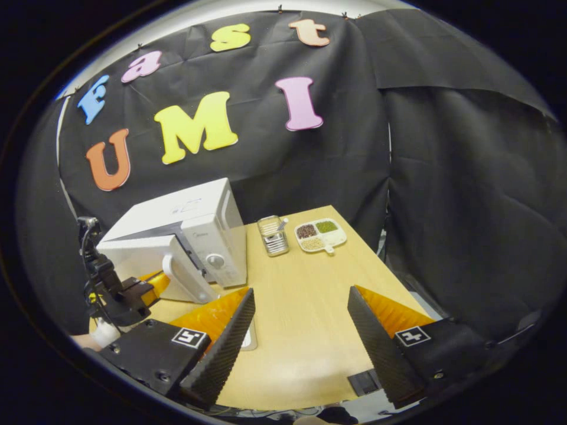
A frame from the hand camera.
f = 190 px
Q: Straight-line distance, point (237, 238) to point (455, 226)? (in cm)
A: Somewhere around 85.8 cm.
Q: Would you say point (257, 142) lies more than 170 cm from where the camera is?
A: no
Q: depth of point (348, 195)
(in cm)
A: I'd estimate 91.1 cm.
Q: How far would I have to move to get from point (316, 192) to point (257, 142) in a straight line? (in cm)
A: I get 38.7 cm.
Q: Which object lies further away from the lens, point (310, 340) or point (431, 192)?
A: Point (431, 192) is the farther one.
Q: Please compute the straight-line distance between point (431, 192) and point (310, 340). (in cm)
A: roughly 78.8 cm
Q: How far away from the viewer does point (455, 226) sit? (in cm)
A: I'd say 53.8 cm.
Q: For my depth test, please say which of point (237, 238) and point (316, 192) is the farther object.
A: Point (316, 192) is deeper.
